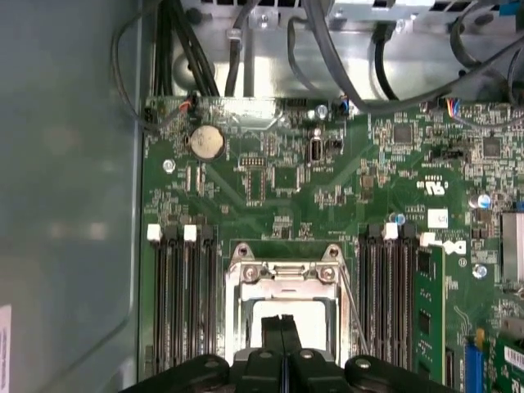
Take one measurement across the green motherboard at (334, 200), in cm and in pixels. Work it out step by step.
Physical span ≈ 14.9 cm
Edge pixels: (331, 348), (337, 101)
Span in the image = sqrt((337 - 331)^2 + (348 - 101)^2) = 247 px
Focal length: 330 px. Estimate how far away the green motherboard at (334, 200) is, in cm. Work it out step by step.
Depth = focal length * physical span / span in the image = 330 * 14.9 / 247 = 19.9 cm
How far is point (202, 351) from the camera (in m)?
0.194
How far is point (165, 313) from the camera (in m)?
0.195
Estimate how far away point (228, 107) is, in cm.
20.3
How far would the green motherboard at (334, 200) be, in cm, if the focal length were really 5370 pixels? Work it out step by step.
Depth = focal length * physical span / span in the image = 5370 * 14.9 / 247 = 323.9 cm
